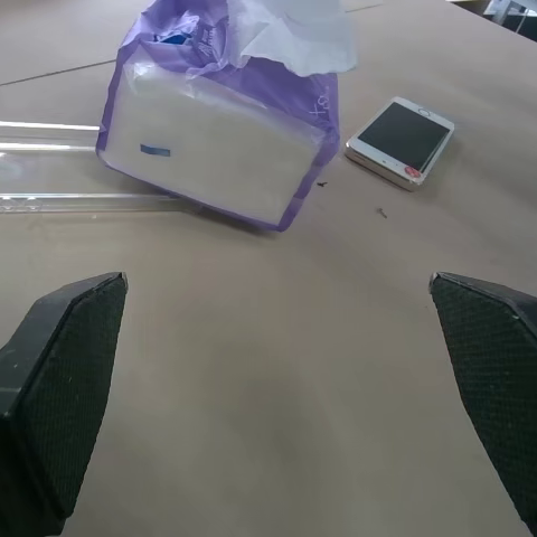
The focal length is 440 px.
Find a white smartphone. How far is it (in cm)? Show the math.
Pixel: (402, 142)
Edges: (369, 123), (436, 159)
Apparent size = sqrt((436 - 369)**2 + (159 - 123)**2) = 76 px
Physical size ~ 5.2 cm
Depth = focal length * physical size / apparent size = 440 * 5.2 / 76 = 30.1 cm
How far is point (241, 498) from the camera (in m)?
0.125
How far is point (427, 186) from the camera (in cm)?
28.0
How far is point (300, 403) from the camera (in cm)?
15.1
